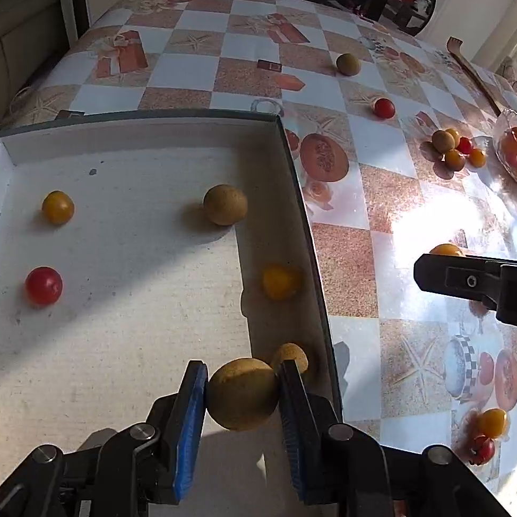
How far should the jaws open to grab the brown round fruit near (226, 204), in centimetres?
about 2.7 centimetres
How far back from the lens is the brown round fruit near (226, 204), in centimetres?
about 18.9 centimetres
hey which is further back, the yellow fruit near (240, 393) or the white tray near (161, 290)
the white tray
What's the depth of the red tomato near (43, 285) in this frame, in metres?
about 0.159 metres
